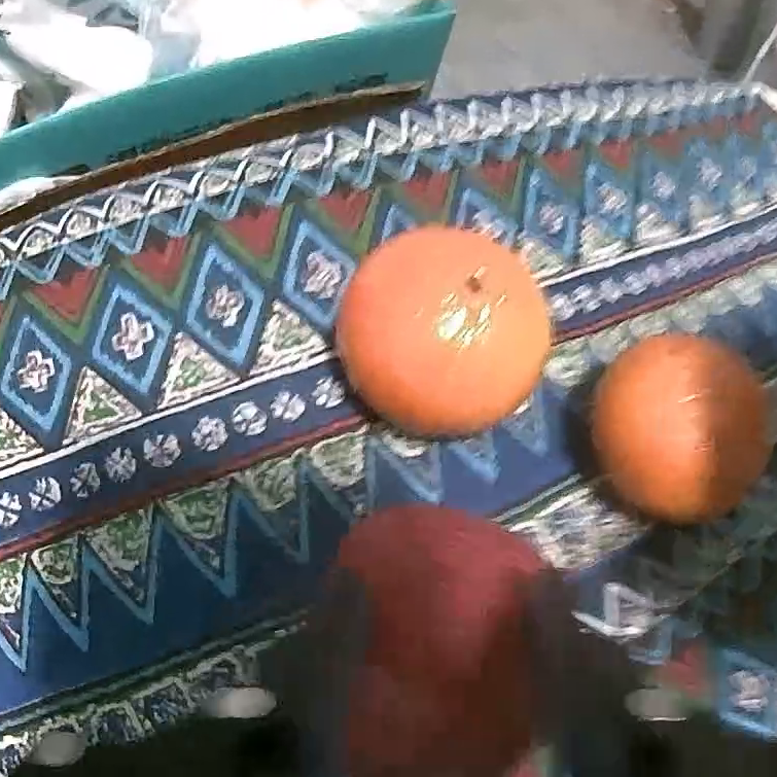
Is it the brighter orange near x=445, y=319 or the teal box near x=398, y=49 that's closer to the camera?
brighter orange
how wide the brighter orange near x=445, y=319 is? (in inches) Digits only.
2.5
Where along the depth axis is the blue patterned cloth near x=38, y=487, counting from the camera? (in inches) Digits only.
6.7
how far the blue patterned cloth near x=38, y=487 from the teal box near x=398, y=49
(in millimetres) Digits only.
331
